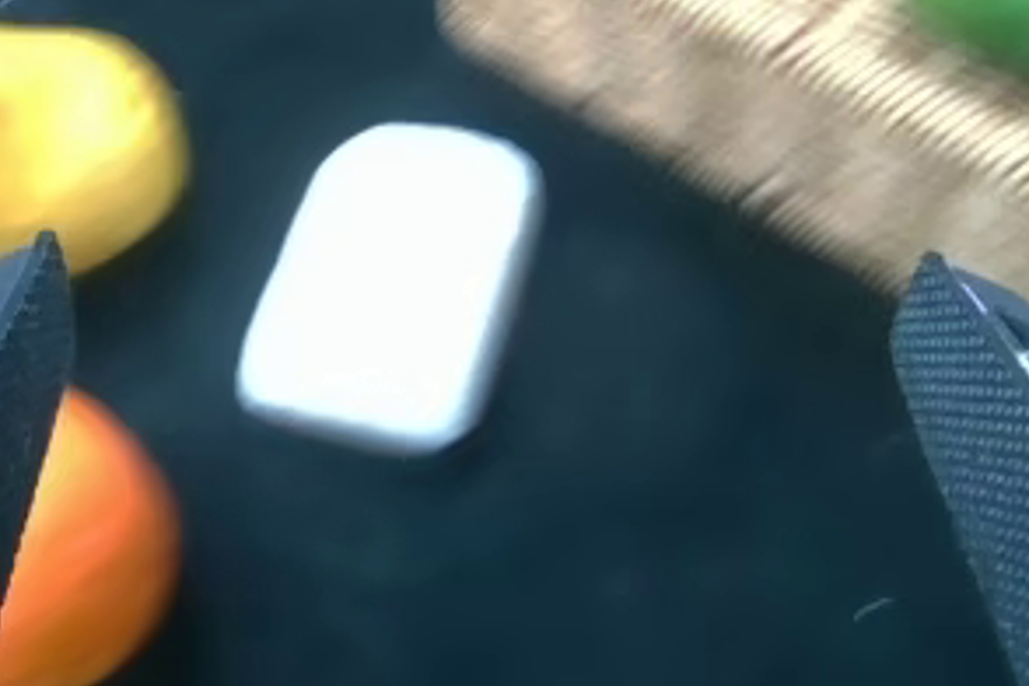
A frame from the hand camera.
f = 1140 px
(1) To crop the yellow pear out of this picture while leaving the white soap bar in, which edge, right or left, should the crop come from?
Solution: left
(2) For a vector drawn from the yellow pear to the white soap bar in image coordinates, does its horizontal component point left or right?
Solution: right
